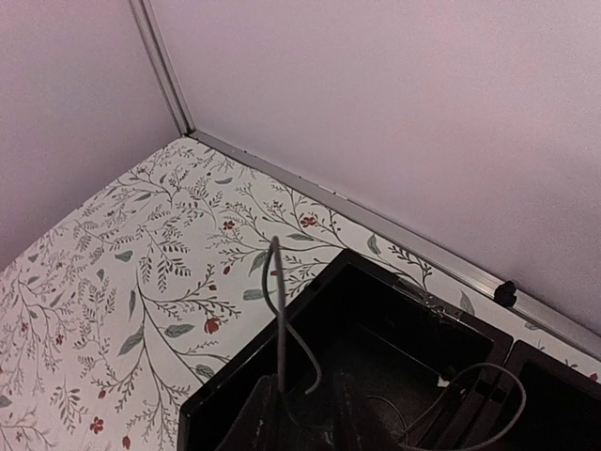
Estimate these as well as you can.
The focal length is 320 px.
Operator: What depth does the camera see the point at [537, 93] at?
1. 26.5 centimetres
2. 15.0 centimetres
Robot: 2
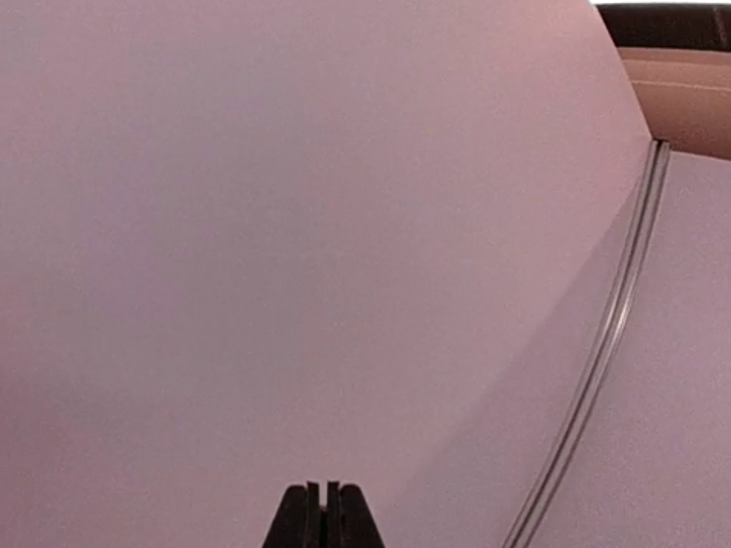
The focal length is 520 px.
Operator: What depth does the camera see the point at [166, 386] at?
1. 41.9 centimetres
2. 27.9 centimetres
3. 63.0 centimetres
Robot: 2
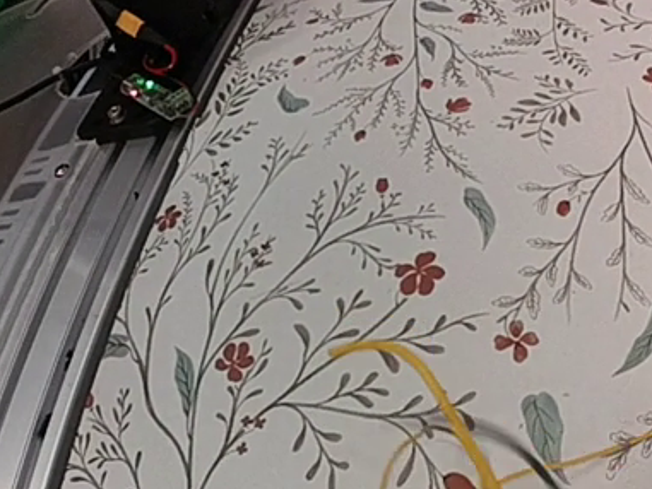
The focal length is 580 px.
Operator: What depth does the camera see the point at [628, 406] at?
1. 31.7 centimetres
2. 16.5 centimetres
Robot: 2
